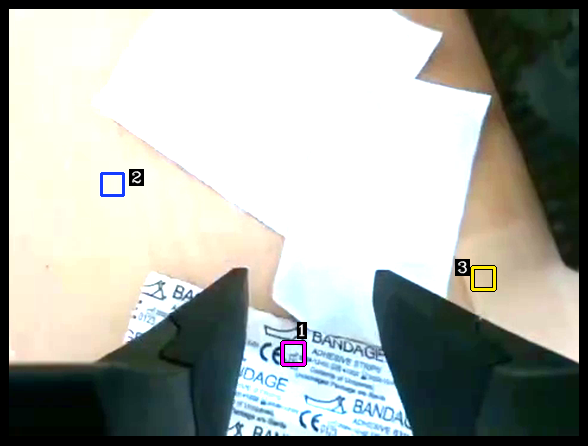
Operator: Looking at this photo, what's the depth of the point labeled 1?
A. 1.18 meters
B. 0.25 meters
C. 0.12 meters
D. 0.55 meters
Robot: C
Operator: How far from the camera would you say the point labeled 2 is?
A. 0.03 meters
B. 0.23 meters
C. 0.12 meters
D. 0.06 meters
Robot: C
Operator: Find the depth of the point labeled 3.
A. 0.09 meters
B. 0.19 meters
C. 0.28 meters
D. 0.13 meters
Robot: D
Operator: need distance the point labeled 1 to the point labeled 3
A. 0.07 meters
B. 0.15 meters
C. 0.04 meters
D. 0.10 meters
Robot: A
